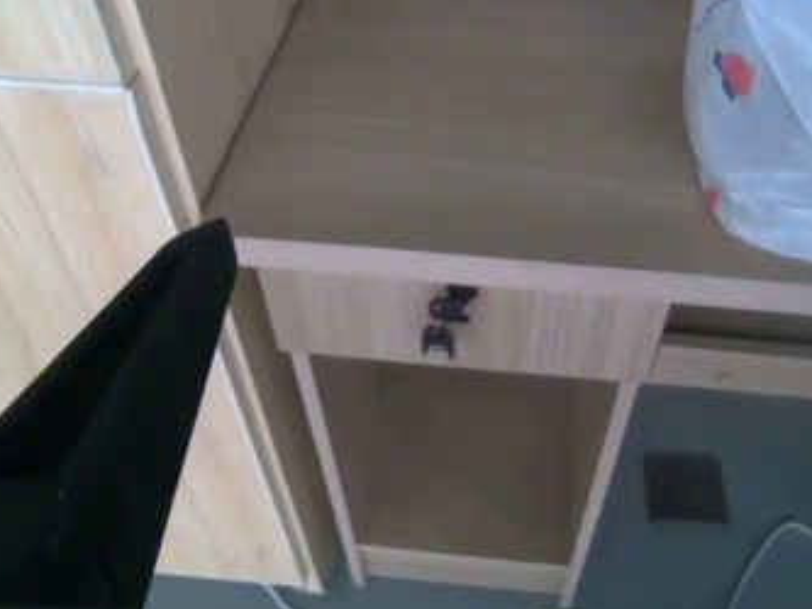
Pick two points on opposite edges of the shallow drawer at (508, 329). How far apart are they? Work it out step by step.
Actual span ≈ 28.4 cm
Edges: (271, 309), (657, 343)
Span in pixels = √((657 - 271)² + (343 - 309)²) = 387 px
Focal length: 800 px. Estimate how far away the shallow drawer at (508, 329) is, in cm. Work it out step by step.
Distance from the camera = focal length · actual span / span in pixels = 800 · 28.4 / 387 = 58.7 cm
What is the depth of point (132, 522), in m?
0.095
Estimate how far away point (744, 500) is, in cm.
113.5
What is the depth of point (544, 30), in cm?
67.8
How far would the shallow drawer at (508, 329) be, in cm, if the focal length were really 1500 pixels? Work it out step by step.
Distance from the camera = focal length · actual span / span in pixels = 1500 · 28.4 / 387 = 110.1 cm
